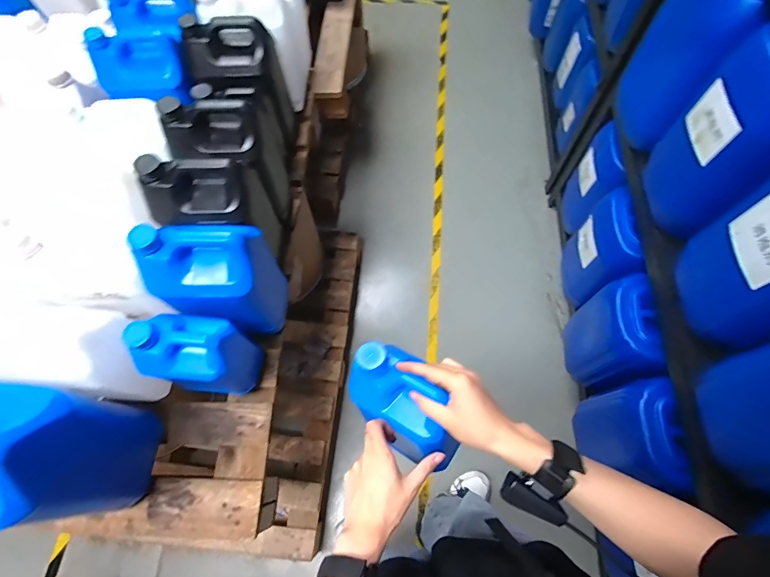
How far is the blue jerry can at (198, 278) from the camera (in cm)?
70.0
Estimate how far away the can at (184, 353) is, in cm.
68.9
